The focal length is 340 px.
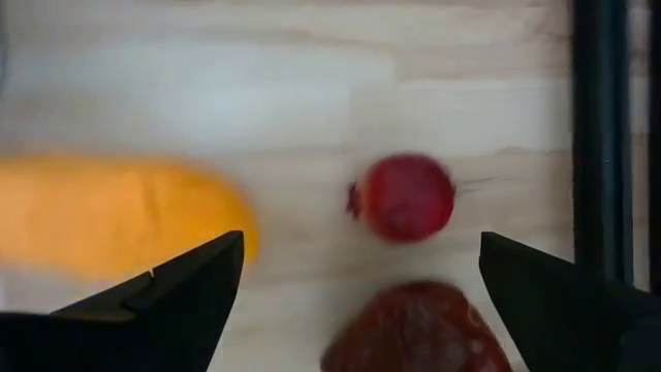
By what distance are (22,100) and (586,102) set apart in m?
0.31

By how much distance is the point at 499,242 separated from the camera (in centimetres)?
9.6

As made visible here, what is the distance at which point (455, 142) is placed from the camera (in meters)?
0.20

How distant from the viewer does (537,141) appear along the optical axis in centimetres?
20.6

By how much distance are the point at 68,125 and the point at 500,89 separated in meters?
0.24

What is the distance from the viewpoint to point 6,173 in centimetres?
12.8

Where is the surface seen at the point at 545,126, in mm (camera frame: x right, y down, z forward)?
(133, -38, 206)

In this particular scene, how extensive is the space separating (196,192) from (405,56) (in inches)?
5.40

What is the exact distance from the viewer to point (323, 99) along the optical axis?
0.19m

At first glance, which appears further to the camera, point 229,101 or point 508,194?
point 508,194

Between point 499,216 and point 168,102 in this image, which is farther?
point 499,216

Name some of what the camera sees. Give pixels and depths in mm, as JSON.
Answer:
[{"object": "small round red fruit", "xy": [402, 196], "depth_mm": 155}, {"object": "black frame rail", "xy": [598, 134], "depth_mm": 198}]

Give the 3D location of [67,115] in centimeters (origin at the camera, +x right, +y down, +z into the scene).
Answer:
(-13.6, -3.7, 17.1)

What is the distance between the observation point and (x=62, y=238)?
131 mm

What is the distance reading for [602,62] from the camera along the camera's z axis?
0.648 ft

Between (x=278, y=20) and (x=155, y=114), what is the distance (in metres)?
0.08

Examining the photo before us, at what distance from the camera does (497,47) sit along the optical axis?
201mm

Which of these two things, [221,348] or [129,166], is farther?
[221,348]
